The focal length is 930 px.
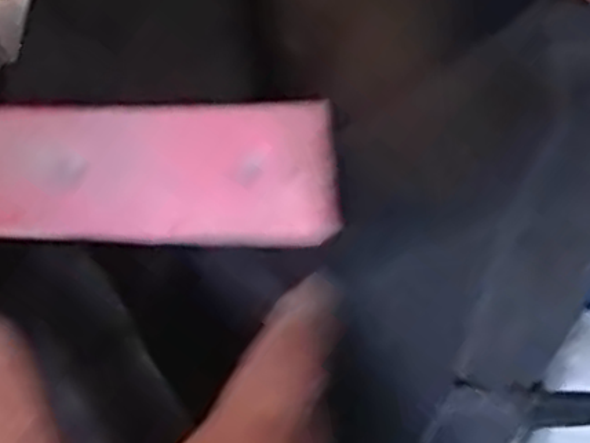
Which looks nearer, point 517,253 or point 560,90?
point 560,90

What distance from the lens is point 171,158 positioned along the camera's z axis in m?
0.35

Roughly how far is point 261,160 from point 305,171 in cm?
1.7

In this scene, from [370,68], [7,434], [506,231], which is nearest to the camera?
[7,434]

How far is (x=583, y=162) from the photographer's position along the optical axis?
26.7 cm

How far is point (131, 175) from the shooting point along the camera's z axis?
13.75 inches

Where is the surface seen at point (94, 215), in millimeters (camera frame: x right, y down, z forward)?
(-73, -2, 345)

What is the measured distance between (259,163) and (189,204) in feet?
0.10

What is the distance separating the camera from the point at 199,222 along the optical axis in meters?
0.34

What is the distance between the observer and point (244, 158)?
34.8 cm

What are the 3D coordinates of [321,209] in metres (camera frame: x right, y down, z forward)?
(0.010, -0.005, 0.342)

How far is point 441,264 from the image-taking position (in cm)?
31.0

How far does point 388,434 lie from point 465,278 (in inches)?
4.38

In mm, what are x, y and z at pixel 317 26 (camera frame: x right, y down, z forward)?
(8, -68, 328)

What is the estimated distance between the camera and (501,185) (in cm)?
28.9

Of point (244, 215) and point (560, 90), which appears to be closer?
point (560, 90)

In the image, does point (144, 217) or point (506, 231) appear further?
point (144, 217)

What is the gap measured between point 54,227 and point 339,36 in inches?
4.89

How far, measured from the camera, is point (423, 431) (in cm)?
38.0

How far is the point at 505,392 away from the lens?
0.35m

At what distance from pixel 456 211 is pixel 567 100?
0.06 metres

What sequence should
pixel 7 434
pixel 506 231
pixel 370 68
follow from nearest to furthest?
pixel 7 434
pixel 506 231
pixel 370 68

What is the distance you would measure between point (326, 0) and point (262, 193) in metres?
0.07
